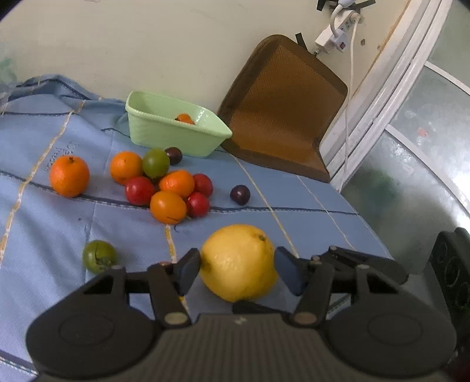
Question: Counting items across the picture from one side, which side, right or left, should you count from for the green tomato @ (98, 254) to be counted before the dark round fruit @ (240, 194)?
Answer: left

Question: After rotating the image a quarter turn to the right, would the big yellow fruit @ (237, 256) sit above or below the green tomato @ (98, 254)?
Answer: below

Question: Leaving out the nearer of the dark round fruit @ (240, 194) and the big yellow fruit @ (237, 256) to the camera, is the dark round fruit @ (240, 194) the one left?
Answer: yes

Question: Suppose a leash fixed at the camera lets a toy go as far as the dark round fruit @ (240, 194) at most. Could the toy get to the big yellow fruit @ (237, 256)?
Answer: yes

